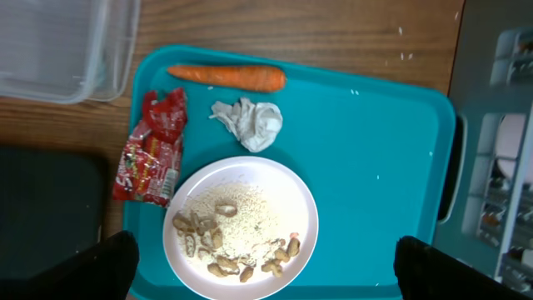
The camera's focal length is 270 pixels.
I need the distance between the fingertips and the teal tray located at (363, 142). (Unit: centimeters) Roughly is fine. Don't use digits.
thirty centimetres

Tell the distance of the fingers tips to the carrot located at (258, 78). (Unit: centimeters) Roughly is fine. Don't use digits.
twenty-three centimetres

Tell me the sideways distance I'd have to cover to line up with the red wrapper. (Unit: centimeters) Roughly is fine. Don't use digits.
left: twelve centimetres

